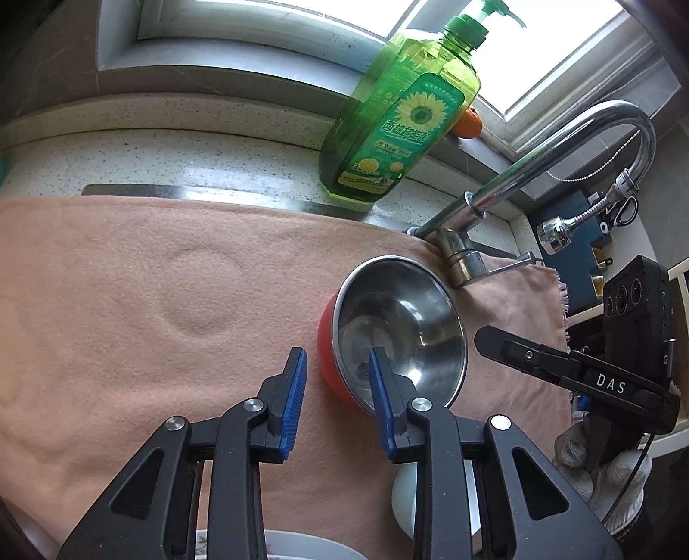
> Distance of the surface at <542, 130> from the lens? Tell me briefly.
About 0.385 m from the camera.
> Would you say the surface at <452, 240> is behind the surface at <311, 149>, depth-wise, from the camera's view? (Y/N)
N
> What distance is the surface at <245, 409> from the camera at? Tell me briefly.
Somewhere near 0.077 m.
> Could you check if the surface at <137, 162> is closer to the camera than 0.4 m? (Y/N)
Y
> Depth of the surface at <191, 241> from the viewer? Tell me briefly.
0.175 m from the camera.
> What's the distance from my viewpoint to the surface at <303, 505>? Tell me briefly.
Estimated at 0.139 m.
